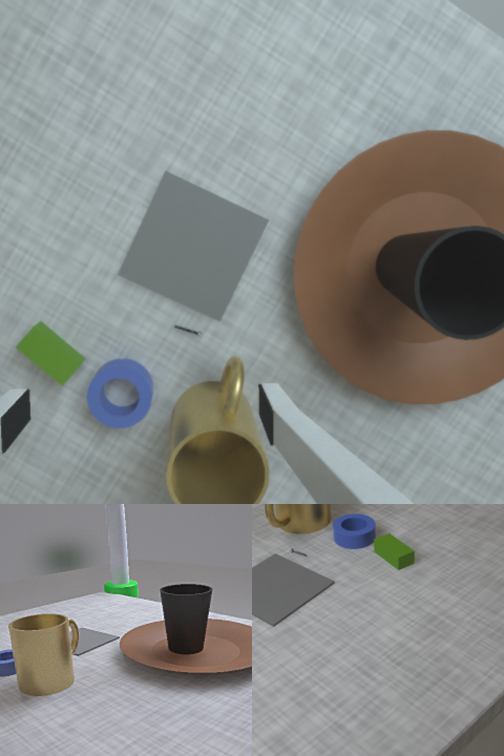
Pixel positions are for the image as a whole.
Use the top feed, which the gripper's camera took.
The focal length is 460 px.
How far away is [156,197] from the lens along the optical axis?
367 millimetres

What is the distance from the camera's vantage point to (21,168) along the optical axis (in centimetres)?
35.3

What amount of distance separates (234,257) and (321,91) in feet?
0.494

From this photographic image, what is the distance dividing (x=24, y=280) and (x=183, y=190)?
14.9 cm

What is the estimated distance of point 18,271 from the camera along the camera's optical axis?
0.360 metres

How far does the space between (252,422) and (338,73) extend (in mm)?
280

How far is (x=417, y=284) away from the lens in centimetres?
30.7

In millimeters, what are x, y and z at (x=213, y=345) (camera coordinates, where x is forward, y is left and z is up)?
(389, 33, -78)

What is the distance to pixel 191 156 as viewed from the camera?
37.1 centimetres

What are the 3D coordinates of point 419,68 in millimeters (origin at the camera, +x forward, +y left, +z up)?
(389, -132, 147)

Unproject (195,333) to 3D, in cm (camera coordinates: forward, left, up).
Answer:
(38.2, 4.8, -6.7)

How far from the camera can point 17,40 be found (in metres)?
0.343

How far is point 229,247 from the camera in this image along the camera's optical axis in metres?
0.379

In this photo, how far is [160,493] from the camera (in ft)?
1.298

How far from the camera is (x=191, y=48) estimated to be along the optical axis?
36.2 centimetres

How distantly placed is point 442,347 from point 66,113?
36.3 cm

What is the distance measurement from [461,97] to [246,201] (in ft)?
0.631
